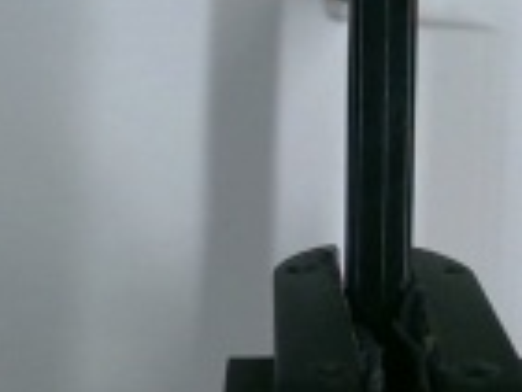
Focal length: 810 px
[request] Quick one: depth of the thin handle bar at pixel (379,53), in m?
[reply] 0.095
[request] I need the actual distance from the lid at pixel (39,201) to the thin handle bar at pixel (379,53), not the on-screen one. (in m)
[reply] 0.235
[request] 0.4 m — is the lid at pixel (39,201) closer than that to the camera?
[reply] yes
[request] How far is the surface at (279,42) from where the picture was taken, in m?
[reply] 0.321
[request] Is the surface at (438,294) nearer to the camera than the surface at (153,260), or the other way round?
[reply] surface at (438,294)
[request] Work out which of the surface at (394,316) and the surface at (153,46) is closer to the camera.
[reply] surface at (394,316)
